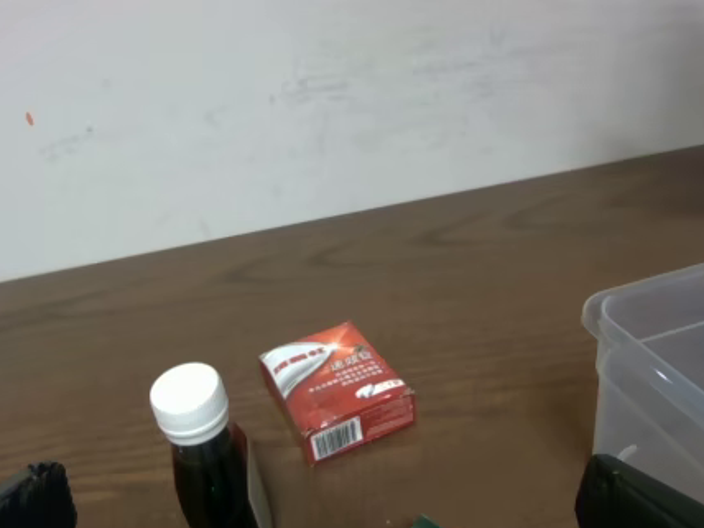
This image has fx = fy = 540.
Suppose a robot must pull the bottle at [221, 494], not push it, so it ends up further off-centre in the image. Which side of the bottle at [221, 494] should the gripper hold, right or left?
left
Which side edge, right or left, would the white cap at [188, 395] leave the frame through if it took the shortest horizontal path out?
left
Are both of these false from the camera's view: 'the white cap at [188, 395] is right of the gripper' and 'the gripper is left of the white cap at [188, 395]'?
yes
